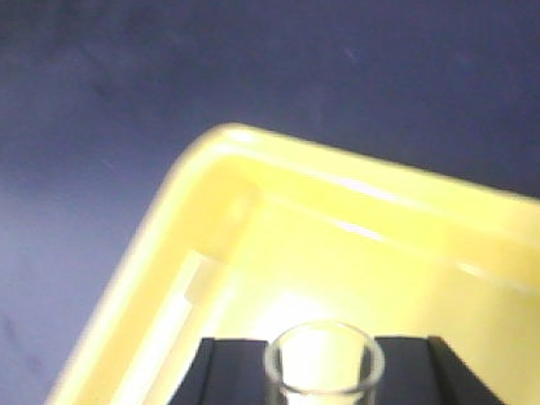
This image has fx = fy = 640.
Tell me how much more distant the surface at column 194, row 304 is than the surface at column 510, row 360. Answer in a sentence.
Behind the surface at column 510, row 360, at a greater camera distance, sits the surface at column 194, row 304, by 11.1 cm.
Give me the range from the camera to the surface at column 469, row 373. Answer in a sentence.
The estimated depth of the surface at column 469, row 373 from the camera is 9.6 cm.
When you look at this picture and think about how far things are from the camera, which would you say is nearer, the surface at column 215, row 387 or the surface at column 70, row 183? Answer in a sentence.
Of the surface at column 70, row 183 and the surface at column 215, row 387, the one nearer the lens is the surface at column 215, row 387.
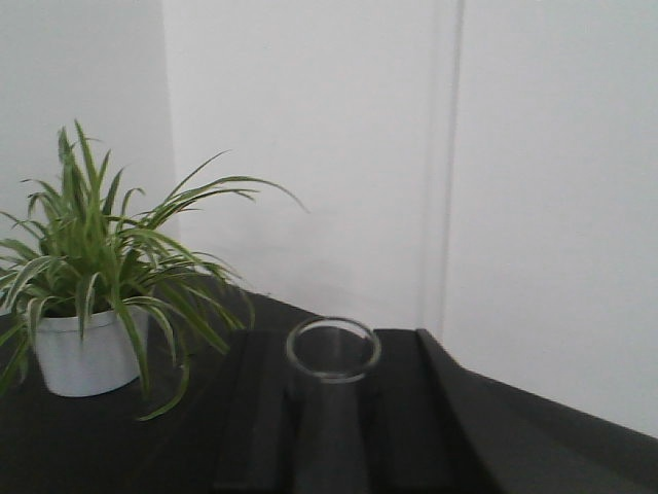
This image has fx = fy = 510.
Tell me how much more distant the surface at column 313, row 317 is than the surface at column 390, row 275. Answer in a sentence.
Behind the surface at column 390, row 275, at a greater camera distance, sits the surface at column 313, row 317, by 15.7 cm.
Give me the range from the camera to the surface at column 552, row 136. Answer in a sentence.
The estimated depth of the surface at column 552, row 136 from the camera is 65.5 cm.
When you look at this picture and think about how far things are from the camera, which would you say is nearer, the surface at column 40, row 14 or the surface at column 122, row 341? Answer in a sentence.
Of the surface at column 122, row 341 and the surface at column 40, row 14, the one nearer the lens is the surface at column 122, row 341.
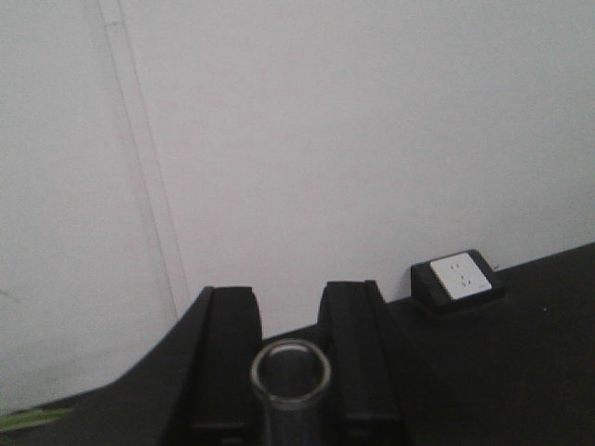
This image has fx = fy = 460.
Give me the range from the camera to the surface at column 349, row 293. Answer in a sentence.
The estimated depth of the surface at column 349, row 293 from the camera is 11.4 cm.
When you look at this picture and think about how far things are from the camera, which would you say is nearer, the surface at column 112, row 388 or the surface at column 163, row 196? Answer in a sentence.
Of the surface at column 163, row 196 and the surface at column 112, row 388, the one nearer the lens is the surface at column 112, row 388.
